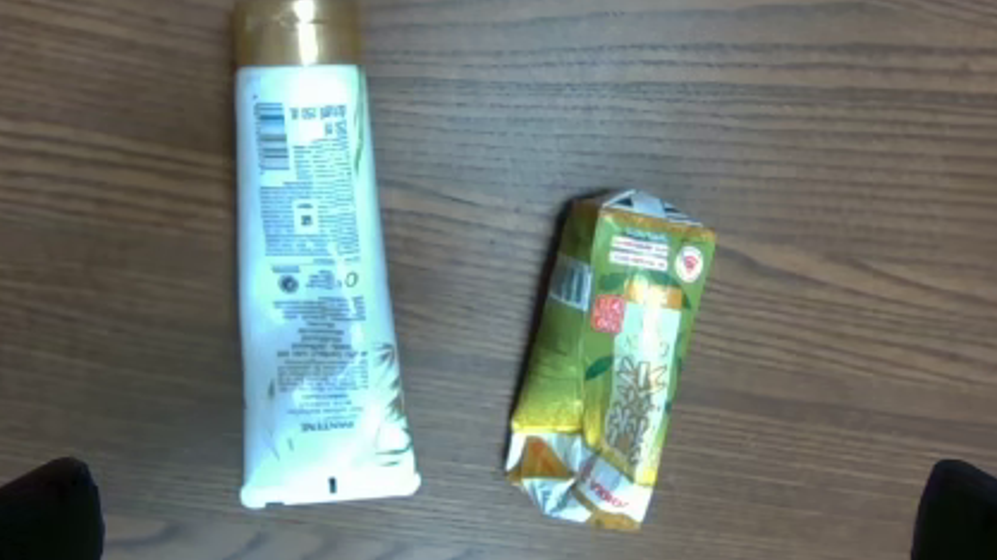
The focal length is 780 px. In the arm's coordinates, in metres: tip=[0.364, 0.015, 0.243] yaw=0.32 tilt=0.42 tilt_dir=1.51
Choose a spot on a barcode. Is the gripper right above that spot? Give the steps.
Barcode: at (572, 274)
Where the gripper would land: (397, 265)
Offset right in the picture ≈ 0.071 m
Offset up in the picture ≈ -0.001 m
Picture right, in the arm's axes = (cos(yaw), sin(yaw)) = (cos(0.32), sin(0.32)) = (0.949, 0.315)
Picture up, in the arm's axes = (-sin(yaw), cos(yaw)) = (-0.315, 0.949)
Move = offset right · picture right + offset up · picture up = 0.071 · (0.949, 0.315) + (-0.001) · (-0.315, 0.949) = (0.068, 0.021) m
Goal = tip + move = (0.364, 0.015) + (0.068, 0.021) = (0.432, 0.036) m
Distance to move = √(0.068² + 0.021²) = 0.071 m
Lined up (within 0.02 m)? 0.071 ≥ 0.02, so no
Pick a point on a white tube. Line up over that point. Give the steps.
White tube: at (328, 434)
Where the gripper would land: (397, 265)
Offset right in the picture ≈ -0.029 m
Offset up in the picture ≈ -0.068 m
Picture right, in the arm's axes = (cos(yaw), sin(yaw)) = (cos(0.32), sin(0.32)) = (0.949, 0.315)
Picture up, in the arm's axes = (-sin(yaw), cos(yaw)) = (-0.315, 0.949)
Move = offset right · picture right + offset up · picture up = -0.029 · (0.949, 0.315) + (-0.068) · (-0.315, 0.949) = (-0.006, -0.074) m
Goal = tip + move = (0.364, 0.015) + (-0.006, -0.074) = (0.358, -0.059) m
Distance to move = √((-0.006)² + (-0.074)²) = 0.074 m
Already lined up (within 0.02 m)? 0.074 ≥ 0.02, so no
